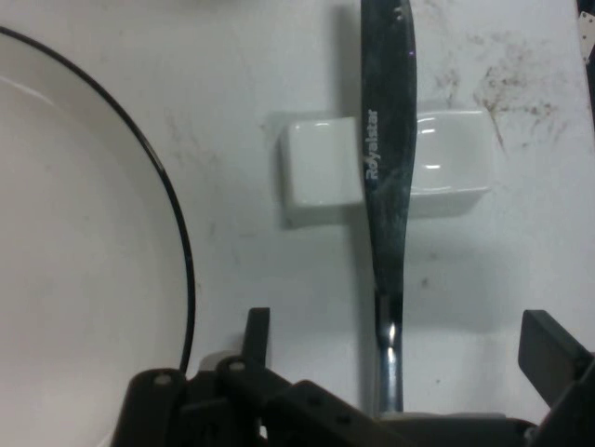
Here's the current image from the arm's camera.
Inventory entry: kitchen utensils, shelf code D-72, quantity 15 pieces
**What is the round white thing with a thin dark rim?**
It looks like a plate or shallow dish, only partly in view.

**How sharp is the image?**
Slightly soft and grainy.

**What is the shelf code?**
D-72

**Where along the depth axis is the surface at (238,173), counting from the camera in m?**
0.208 m

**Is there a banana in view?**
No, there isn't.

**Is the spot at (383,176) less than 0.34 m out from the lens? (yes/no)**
Yes

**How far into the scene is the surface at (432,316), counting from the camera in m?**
0.210 m

